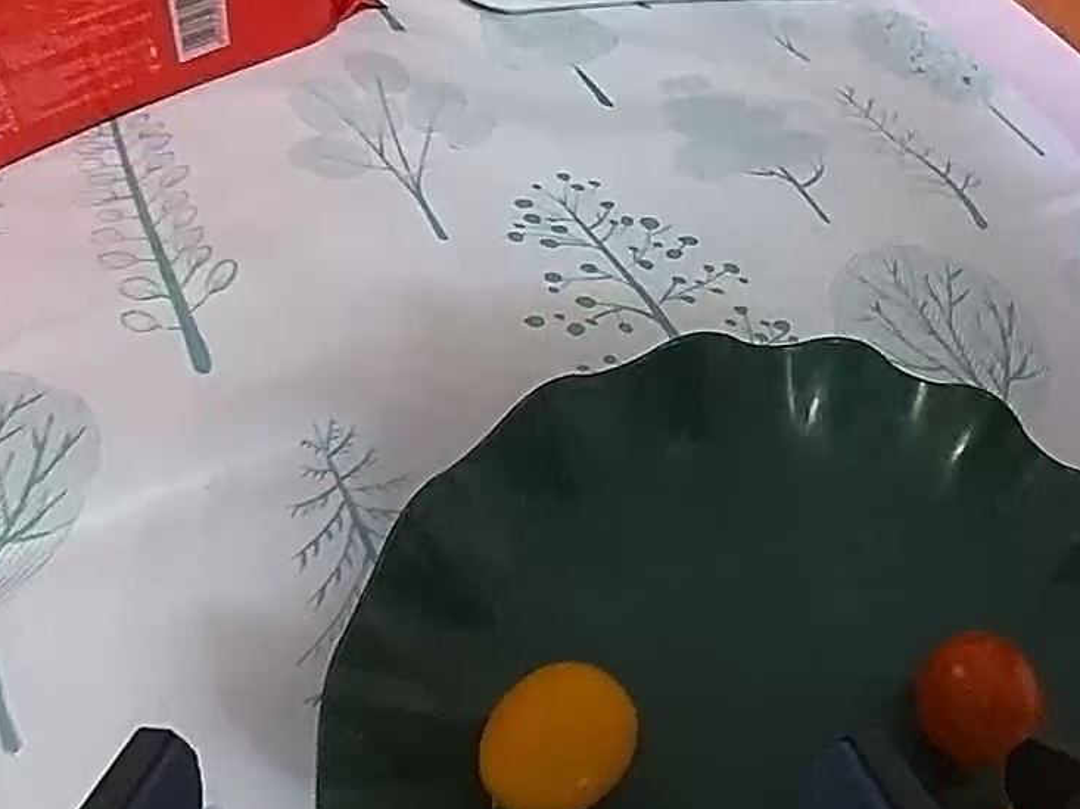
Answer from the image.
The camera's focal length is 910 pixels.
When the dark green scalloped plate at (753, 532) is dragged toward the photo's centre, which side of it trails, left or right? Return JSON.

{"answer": "right"}

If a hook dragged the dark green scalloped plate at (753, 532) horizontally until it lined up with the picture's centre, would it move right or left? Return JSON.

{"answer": "left"}

